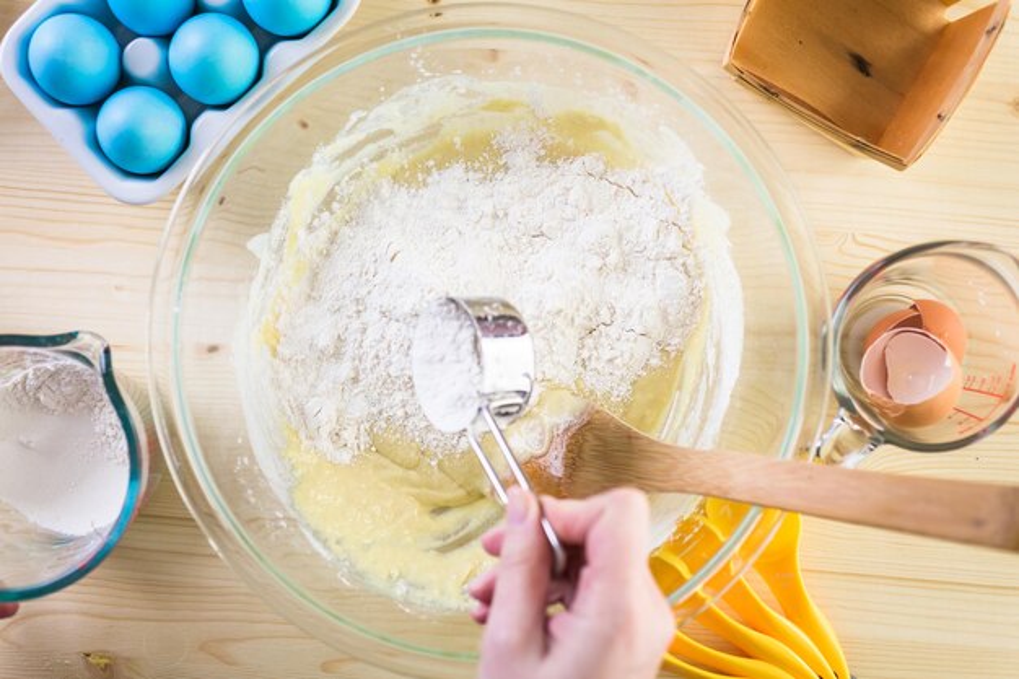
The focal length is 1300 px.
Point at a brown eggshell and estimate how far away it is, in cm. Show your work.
Position in the image: (907, 411)
Edge pixels: (863, 360), (951, 411)
Apparent size = √((951 - 863)² + (411 - 360)²) = 102 px
Real size ≈ 4.7 cm
Depth = focal length · real size / apparent size = 1300 · 4.7 / 102 = 59.9 cm
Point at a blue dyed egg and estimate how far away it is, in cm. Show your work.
Position in the image: (74, 59)
Edge pixels: (36, 30), (113, 88)
Apparent size = √((113 - 36)² + (88 - 30)²) = 96 px
Real size ≈ 4.3 cm
Depth = focal length · real size / apparent size = 1300 · 4.3 / 96 = 58.2 cm
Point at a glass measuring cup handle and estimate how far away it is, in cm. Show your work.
Position in the image: (845, 442)
Edge pixels: (811, 451), (876, 432)
Apparent size = √((876 - 811)² + (451 - 432)²) = 68 px
Real size ≈ 3.2 cm
Depth = focal length · real size / apparent size = 1300 · 3.2 / 68 = 61.2 cm
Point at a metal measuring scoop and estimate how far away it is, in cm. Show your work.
Position in the image: (495, 393)
Edge pixels: (476, 298), (557, 575)
Apparent size = √((557 - 476)² + (575 - 298)²) = 289 px
Real size ≈ 11.7 cm
Depth = focal length · real size / apparent size = 1300 · 11.7 / 289 = 52.6 cm
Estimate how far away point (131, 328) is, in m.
0.61
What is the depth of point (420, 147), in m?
0.61
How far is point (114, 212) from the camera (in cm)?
61.4
